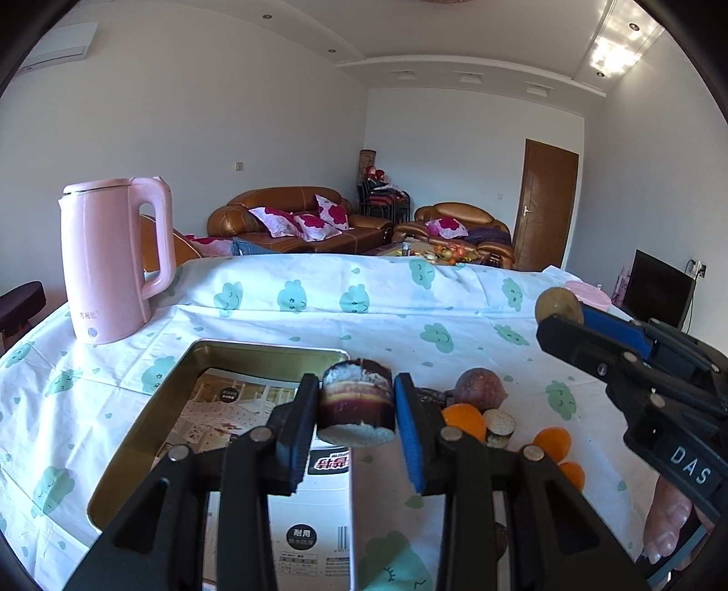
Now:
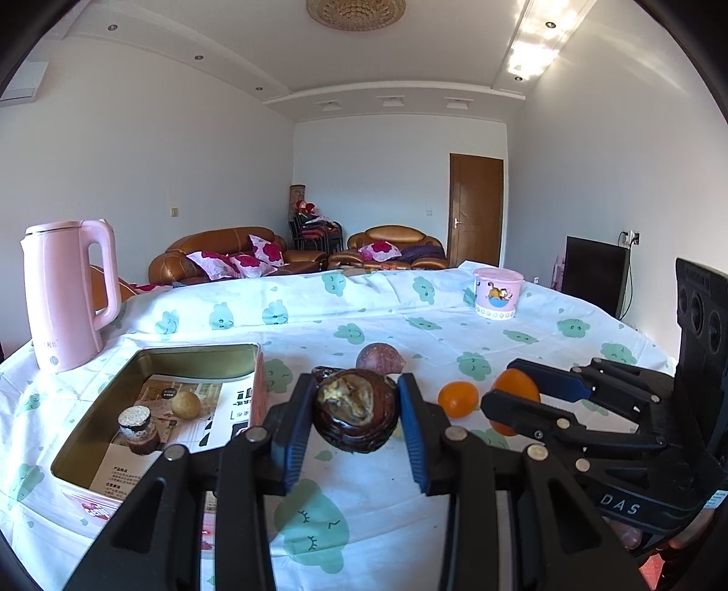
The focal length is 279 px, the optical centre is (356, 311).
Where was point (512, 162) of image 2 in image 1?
[587, 159]
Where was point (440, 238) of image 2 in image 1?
[508, 224]
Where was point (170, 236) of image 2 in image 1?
[233, 189]
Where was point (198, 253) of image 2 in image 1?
[261, 209]
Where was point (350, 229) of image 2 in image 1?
[418, 201]
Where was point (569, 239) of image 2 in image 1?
[638, 253]
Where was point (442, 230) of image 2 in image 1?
[510, 216]
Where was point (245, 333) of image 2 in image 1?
[320, 320]
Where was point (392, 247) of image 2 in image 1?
[460, 225]
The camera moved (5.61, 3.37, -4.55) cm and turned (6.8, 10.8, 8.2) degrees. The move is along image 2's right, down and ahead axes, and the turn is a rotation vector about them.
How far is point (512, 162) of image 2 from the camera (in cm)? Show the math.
In image 1: (587, 159)
Lens distortion: too large to triangulate
Depth by eye ≈ 326.9 cm
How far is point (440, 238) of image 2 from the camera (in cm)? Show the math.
In image 1: (508, 224)
Lens distortion: too large to triangulate
Depth by eye ≈ 411.9 cm
